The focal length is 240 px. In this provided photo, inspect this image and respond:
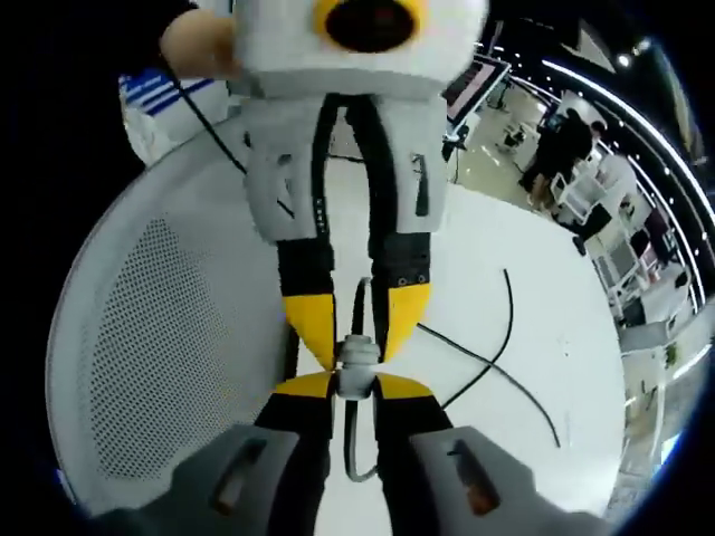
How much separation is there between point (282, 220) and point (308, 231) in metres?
0.011

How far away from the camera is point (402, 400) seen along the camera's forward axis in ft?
0.266

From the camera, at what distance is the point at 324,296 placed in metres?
0.092

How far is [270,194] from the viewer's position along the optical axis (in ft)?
0.260

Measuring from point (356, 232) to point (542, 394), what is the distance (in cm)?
48.9

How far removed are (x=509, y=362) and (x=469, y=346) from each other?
99 mm

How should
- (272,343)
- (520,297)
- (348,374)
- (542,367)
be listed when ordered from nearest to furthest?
1. (348,374)
2. (272,343)
3. (542,367)
4. (520,297)

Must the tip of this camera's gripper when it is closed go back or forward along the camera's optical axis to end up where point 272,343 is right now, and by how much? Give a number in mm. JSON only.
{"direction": "forward", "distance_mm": 155}

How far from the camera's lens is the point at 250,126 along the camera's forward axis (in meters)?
0.070

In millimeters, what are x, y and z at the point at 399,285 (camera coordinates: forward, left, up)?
(100, -18, -6)

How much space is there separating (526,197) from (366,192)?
10.531 ft

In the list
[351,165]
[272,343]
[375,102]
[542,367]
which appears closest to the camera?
[375,102]

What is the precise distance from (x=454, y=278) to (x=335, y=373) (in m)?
0.359

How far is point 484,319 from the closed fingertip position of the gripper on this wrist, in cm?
33.2

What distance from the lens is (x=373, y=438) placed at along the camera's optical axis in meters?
0.237

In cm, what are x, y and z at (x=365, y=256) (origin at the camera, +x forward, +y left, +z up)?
(39.1, -1.4, 2.5)

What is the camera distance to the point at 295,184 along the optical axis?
0.264 feet

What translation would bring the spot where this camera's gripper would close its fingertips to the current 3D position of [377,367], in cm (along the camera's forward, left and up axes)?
(16.6, -2.1, -6.5)

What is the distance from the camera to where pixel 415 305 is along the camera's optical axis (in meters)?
0.103

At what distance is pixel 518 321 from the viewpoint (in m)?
0.389

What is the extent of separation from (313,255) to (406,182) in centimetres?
4.6

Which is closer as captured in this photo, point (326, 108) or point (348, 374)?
point (326, 108)

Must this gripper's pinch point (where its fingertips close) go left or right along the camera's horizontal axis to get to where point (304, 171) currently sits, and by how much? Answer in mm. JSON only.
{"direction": "left", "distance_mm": 24}

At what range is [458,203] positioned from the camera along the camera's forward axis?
552mm

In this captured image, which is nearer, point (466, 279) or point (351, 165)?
point (466, 279)

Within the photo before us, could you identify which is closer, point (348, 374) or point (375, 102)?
point (375, 102)

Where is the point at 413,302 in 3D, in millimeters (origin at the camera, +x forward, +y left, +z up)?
(103, -25, -14)
